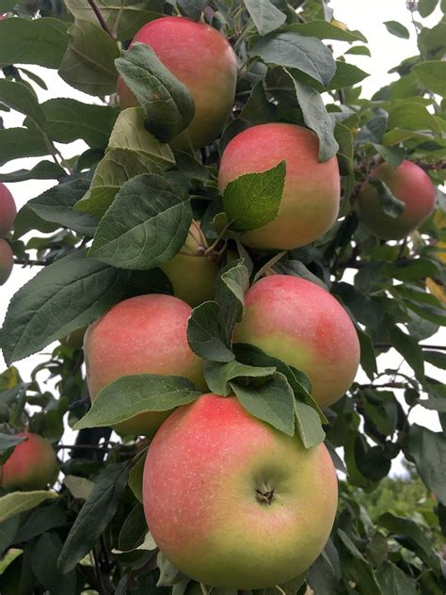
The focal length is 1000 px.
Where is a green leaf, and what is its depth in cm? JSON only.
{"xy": [136, 398], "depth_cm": 44.5}
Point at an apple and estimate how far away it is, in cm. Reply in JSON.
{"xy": [235, 497], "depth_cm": 42.2}
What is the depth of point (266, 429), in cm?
43.7
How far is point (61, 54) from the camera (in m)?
0.60
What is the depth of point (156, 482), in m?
0.44
